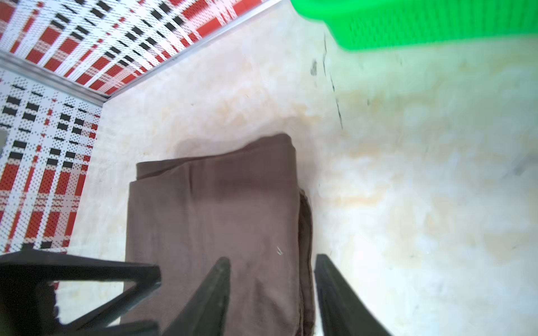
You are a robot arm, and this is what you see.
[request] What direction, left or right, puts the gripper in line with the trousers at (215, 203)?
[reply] Left
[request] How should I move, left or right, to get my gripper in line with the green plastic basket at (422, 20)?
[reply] Right
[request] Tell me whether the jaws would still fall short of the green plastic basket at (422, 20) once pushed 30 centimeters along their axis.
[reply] No
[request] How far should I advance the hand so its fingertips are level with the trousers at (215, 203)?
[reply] ~13.8 centimeters
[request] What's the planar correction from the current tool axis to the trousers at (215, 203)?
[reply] Left 7.3 centimeters / down 6.4 centimeters
